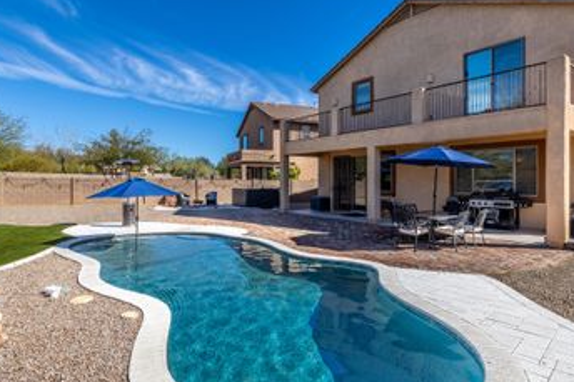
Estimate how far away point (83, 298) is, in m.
5.633
